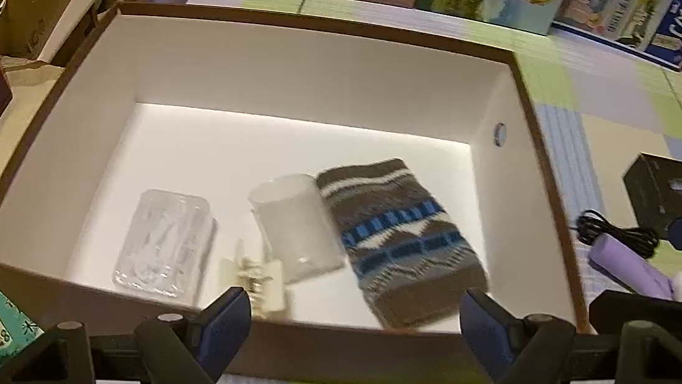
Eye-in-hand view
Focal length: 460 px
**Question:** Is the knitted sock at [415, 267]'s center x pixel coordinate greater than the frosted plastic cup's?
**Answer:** Yes.

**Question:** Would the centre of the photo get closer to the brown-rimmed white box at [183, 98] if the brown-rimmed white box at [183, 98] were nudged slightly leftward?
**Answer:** No.

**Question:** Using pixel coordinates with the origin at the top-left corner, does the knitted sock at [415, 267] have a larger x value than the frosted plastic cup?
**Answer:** Yes.

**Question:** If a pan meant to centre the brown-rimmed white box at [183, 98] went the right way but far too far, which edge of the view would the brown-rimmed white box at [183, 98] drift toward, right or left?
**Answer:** Right.

